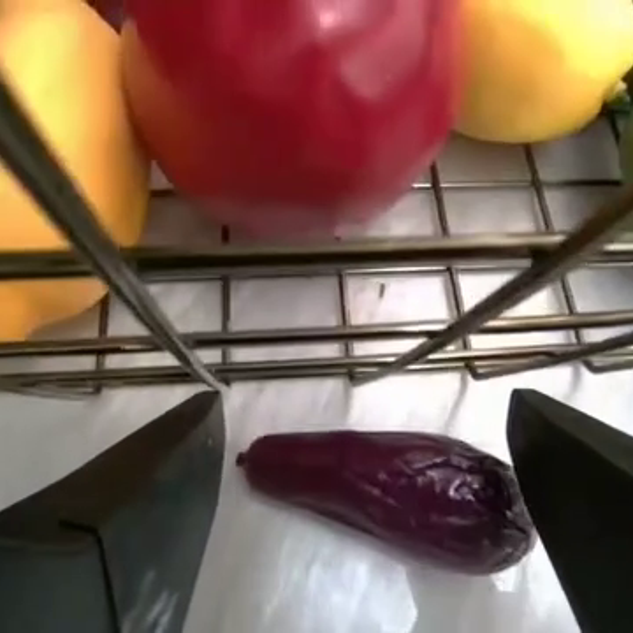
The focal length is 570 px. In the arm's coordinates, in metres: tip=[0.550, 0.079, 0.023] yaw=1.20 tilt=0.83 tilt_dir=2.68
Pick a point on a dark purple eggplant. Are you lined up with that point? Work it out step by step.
Dark purple eggplant: pixel (394, 498)
Spot straight below the gripper: (353, 431)
Offset right in the image ≈ 0.008 m
Offset up in the image ≈ -0.014 m
Image right, in the arm's axes = (cos(yaw), sin(yaw)) = (cos(1.20), sin(1.20)) = (0.362, 0.932)
Image up, in the arm's axes = (-sin(yaw), cos(yaw)) = (-0.932, 0.362)
Move = offset right × image right + offset up × image up = 0.008 × (0.362, 0.932) + (-0.014) × (-0.932, 0.362) = (0.016, 0.002) m
Goal = tip + move = (0.550, 0.079) + (0.016, 0.002) = (0.566, 0.081) m
Distance to move = √(0.016² + 0.002²) = 0.016 m
Lined up (within 0.02 m)? 0.016 < 0.02, so yes
